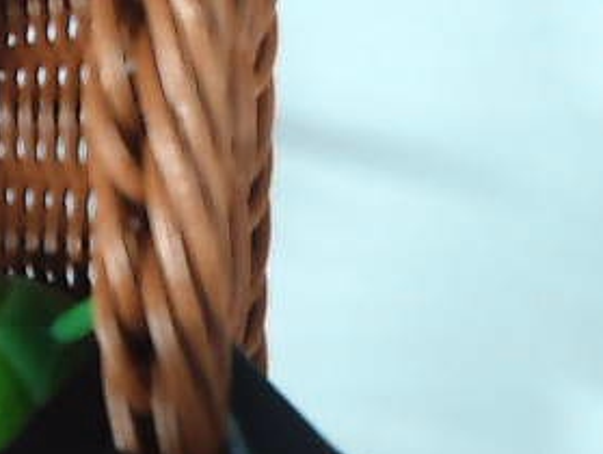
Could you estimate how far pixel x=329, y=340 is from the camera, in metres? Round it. 0.29 metres
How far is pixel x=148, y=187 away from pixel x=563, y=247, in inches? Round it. 7 inches
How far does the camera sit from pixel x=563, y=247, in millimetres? 266 millimetres
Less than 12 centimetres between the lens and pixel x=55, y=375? No
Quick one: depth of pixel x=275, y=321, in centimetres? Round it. 30 centimetres
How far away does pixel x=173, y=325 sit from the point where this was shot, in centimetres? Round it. 10 centimetres
